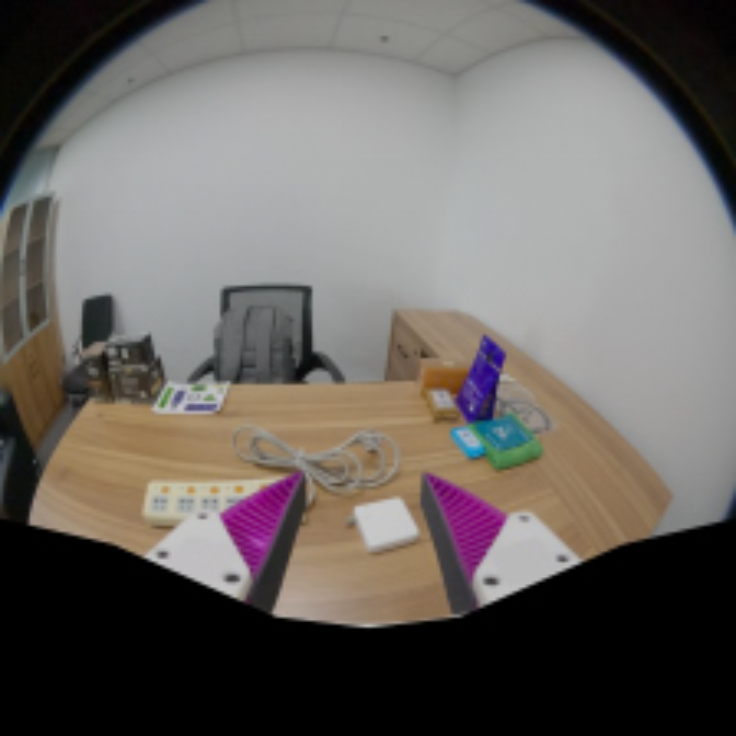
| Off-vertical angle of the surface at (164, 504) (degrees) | 89 |
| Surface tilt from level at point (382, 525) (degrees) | 1 |
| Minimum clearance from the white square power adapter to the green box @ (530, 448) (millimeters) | 218 |
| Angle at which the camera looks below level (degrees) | 27 |
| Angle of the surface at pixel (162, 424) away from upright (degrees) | 90 |
